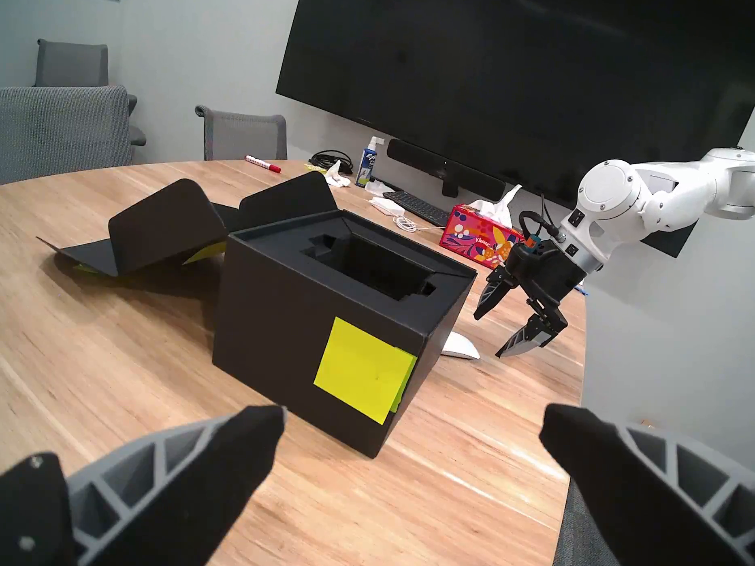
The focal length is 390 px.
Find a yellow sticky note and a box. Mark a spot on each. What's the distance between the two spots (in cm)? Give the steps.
Yellow sticky note: at (365, 371), depth ≈ 34.8 cm
Box: at (336, 313), depth ≈ 33.9 cm
Offset in the image plane ≈ 5.8 cm
Depth offset = 34.8 - 33.9 = 0.9 cm
Total distance = √(offset in the image plane² + depth offset²) = √(5.8² + 0.9²) = 5.9 cm
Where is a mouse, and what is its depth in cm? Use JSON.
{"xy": [466, 352], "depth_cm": 61.2}
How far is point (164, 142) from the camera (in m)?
1.98
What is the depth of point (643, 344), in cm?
148.7
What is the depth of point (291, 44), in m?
1.46
